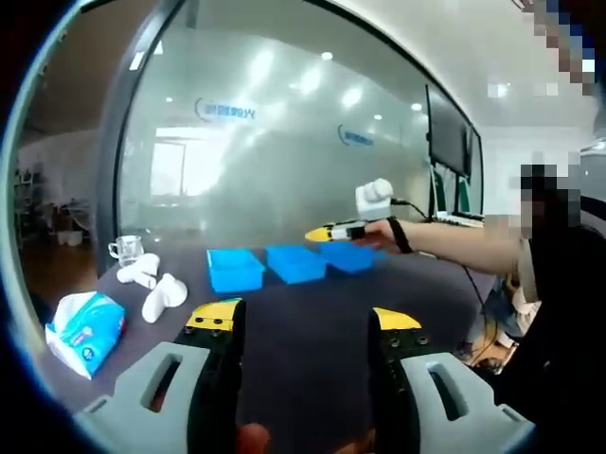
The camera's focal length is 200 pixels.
Query: 80 in: is the spot at column 425, row 194 farther than that from the camera?
Result: No
Query: So how far away from us is the spot at column 423, row 281 in this picture, in inches?
Result: 18.6 in
Query: From the camera's point of view, is the spot at column 192, row 100 or the spot at column 261, row 353 farther away?
Result: The spot at column 192, row 100
Query: Which has the larger depth value, the spot at column 220, row 67 or the spot at column 159, row 312?
Result: The spot at column 220, row 67
